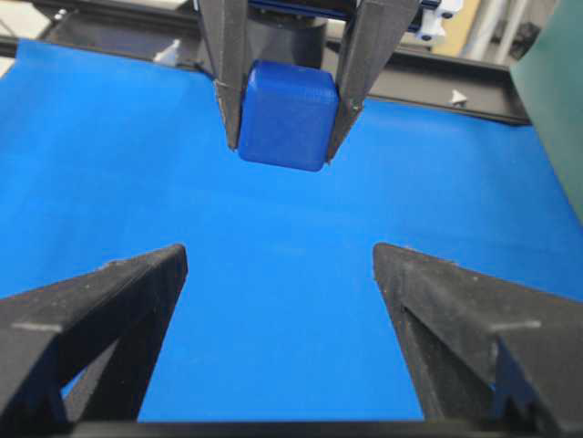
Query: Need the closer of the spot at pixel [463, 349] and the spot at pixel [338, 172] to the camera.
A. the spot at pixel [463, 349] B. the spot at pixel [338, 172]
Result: A. the spot at pixel [463, 349]
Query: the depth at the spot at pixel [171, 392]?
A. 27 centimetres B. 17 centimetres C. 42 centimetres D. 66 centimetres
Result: C. 42 centimetres
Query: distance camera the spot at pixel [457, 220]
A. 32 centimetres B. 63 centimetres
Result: B. 63 centimetres
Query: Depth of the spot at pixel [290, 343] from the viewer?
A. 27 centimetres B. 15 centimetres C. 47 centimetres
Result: C. 47 centimetres
